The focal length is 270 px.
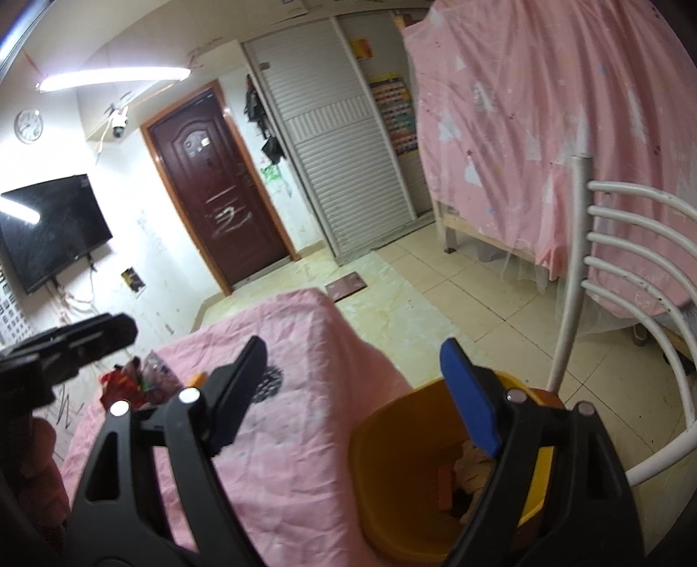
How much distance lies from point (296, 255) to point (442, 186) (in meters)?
1.673

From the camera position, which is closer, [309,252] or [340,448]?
[340,448]

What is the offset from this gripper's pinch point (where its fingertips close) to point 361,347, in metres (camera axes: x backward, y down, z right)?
(-0.229, 0.063, 0.011)

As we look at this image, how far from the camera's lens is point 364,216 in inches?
83.49

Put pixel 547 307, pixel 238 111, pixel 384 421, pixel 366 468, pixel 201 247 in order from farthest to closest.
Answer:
1. pixel 201 247
2. pixel 238 111
3. pixel 547 307
4. pixel 384 421
5. pixel 366 468

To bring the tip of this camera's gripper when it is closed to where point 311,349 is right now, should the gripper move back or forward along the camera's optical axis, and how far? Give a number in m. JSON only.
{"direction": "forward", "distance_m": 0.141}

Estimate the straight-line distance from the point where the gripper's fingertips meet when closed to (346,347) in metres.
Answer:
0.196

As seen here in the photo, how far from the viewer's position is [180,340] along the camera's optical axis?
0.384 m

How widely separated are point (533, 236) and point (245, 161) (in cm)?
237.8

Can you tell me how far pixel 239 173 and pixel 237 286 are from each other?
3.840 feet

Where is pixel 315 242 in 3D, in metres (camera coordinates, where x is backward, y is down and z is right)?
(-2.733, -0.337, -0.386)

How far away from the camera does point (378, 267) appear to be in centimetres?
196.8

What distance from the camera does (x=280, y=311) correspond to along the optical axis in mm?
349

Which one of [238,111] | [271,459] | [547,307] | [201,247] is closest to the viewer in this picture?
[271,459]

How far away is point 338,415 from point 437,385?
0.503 feet

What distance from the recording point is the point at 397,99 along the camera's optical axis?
184.8 cm

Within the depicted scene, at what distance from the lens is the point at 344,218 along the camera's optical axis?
6.818 feet

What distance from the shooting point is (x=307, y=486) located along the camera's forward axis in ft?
0.468

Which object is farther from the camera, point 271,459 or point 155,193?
point 155,193

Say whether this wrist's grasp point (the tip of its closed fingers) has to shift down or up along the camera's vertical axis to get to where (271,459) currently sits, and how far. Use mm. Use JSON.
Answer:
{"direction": "down", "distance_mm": 109}

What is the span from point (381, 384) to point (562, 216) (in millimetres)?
885

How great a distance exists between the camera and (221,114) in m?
2.065

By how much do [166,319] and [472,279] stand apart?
2.259 m

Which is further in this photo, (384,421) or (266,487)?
(384,421)

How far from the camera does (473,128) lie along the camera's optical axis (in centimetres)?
103.4

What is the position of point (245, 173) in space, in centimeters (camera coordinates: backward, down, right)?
(-236.6, -100.2, -106.3)

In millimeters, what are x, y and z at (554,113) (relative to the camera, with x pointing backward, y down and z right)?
(-615, -574, 715)
